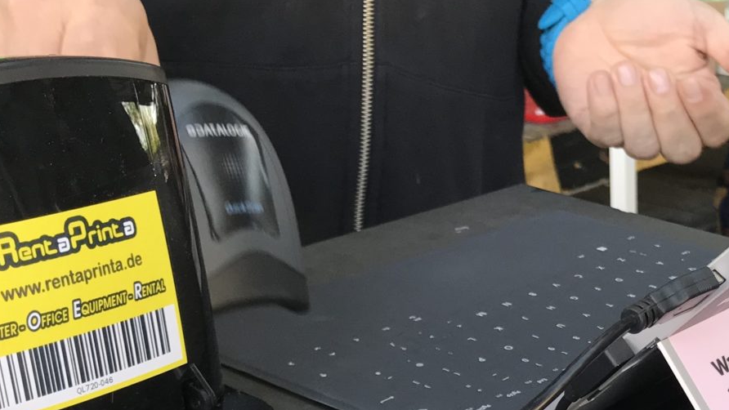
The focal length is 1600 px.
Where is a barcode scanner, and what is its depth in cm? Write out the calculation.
Pixel: (239, 202)
Edge pixels: (201, 84), (273, 305)
Apparent size = √((273 - 201)² + (305 - 84)²) = 232 px
Real size ≈ 10.4 cm
Depth = focal length · real size / apparent size = 1600 · 10.4 / 232 = 71.7 cm
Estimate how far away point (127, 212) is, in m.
0.545
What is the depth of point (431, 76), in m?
0.985
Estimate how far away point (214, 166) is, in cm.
70.4
